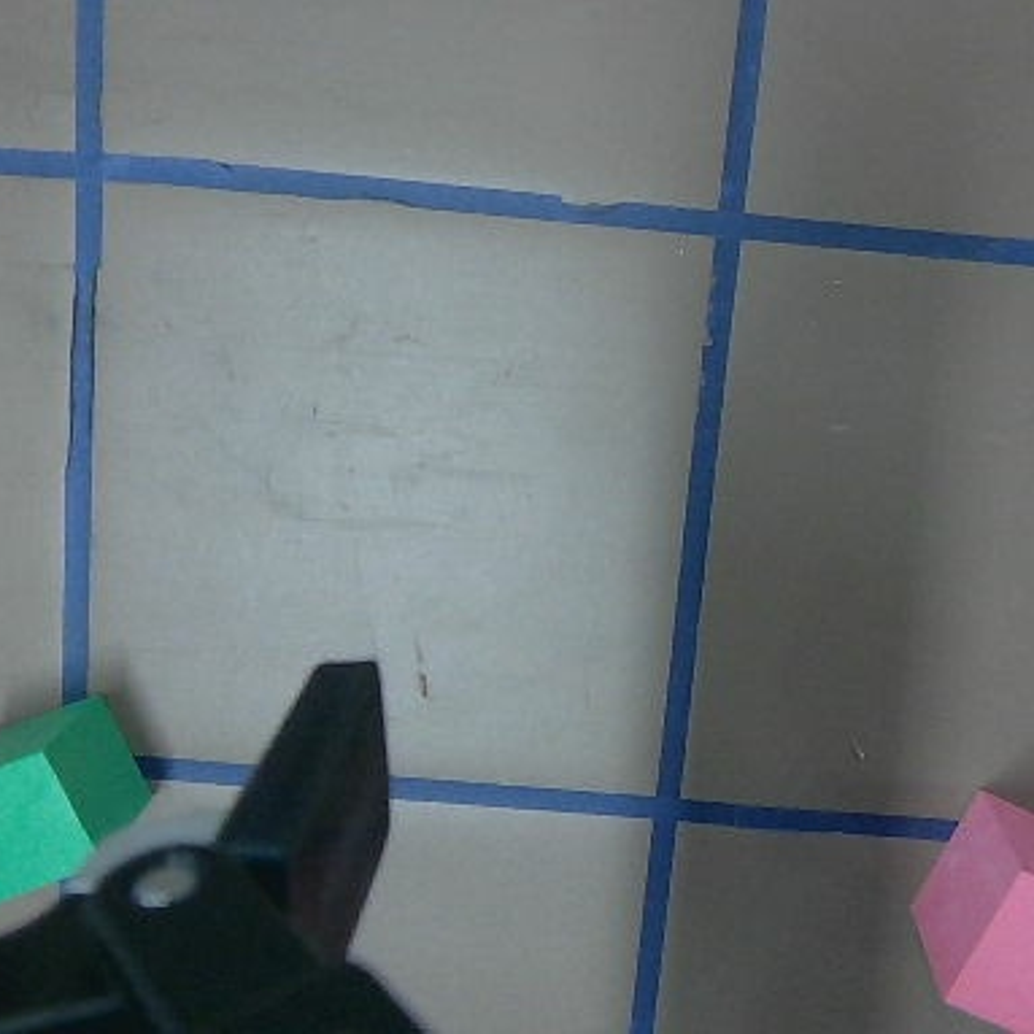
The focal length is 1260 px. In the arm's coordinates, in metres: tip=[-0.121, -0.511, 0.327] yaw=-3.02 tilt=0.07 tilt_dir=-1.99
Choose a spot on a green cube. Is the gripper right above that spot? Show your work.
Green cube: pixel (49, 784)
Spot straight below the gripper: (687, 363)
Error right in the picture: about -0.231 m
Error up in the picture: about -0.142 m
Picture right, in the arm's axes = (cos(yaw), sin(yaw)) = (cos(-3.02), sin(-3.02)) = (-0.993, -0.121)
Picture up, in the arm's axes = (-sin(yaw), cos(yaw)) = (0.121, -0.993)
Move = error right * picture right + error up * picture up = -0.231 * (-0.993, -0.121) + (-0.142) * (0.121, -0.993) = (0.212, 0.169) m
Goal = tip + move = (-0.121, -0.511) + (0.212, 0.169) = (0.091, -0.342) m
Distance to move = sqrt(0.212^2 + 0.169^2) = 0.271 m
Lined up (within 0.02 m)? 0.271 >= 0.02, so no
